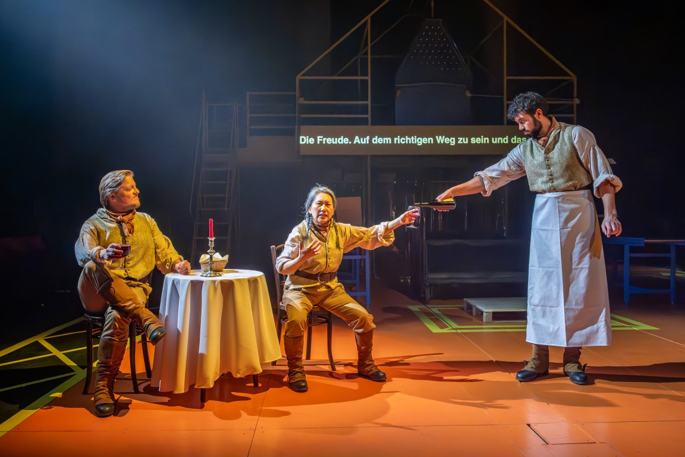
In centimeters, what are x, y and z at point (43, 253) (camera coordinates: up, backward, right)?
(-31, -639, -366)

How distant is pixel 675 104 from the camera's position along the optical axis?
8.36m

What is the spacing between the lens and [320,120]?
1040 cm

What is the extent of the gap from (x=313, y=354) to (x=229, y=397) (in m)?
1.12

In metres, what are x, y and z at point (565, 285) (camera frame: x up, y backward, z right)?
(-0.34, -3.09, 1.32)

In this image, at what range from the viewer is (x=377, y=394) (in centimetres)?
296

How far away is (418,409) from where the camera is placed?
272cm

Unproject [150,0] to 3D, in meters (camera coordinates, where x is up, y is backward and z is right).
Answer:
(3.35, -7.68, -2.82)

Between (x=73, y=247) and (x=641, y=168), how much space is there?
8907 millimetres

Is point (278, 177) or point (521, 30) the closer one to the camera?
point (521, 30)

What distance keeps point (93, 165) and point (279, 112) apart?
4459 mm

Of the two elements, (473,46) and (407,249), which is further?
(473,46)

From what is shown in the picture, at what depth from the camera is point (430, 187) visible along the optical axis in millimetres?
8789

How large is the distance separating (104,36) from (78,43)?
43 centimetres

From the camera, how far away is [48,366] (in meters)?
3.59

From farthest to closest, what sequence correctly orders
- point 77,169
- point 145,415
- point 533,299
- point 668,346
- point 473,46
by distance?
point 473,46 > point 77,169 > point 668,346 > point 533,299 > point 145,415

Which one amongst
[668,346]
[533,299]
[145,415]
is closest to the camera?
[145,415]

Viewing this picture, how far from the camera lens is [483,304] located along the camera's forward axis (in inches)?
214

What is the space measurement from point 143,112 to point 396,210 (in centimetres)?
496

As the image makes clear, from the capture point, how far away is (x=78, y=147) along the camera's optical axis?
21.2 ft

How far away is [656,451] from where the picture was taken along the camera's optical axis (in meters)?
2.17

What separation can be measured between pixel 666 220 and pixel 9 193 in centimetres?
982

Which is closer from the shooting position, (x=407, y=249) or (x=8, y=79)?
(x=8, y=79)
